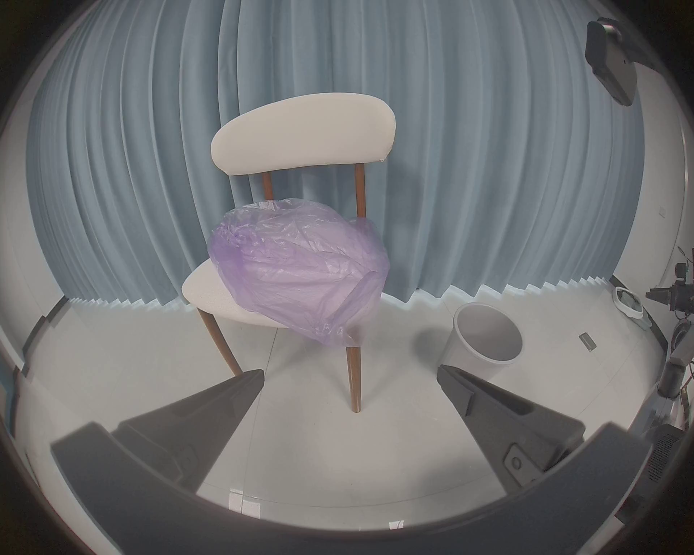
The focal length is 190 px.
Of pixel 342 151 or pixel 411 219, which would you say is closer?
pixel 342 151

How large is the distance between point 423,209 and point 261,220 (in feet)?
1.669

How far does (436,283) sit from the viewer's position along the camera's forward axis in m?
0.825

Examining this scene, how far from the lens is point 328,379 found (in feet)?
1.942

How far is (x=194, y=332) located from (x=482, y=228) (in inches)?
54.91

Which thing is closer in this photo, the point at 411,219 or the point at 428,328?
the point at 411,219

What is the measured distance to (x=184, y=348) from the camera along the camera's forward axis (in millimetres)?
640

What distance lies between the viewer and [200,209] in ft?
1.842

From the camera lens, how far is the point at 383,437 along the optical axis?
43.3cm

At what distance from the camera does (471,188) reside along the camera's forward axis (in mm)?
547

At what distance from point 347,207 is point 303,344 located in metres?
0.566

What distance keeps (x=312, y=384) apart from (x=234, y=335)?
1.382 feet

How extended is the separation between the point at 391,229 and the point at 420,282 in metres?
0.335

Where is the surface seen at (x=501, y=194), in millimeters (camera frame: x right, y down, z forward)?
(618, -332, 577)

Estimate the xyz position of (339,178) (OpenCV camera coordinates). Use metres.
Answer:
(-0.026, -0.367, 0.642)

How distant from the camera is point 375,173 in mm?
545

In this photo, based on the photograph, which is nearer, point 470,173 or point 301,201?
point 301,201

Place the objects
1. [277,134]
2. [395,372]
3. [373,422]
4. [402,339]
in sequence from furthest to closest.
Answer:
[402,339]
[395,372]
[373,422]
[277,134]

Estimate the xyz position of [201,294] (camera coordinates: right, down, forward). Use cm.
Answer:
(-29.2, 3.3, 31.6)

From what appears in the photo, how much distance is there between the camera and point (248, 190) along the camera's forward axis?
1.806ft

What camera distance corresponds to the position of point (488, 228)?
67.4 centimetres

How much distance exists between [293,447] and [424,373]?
1.600 ft

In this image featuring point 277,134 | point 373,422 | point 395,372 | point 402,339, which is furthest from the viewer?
point 402,339
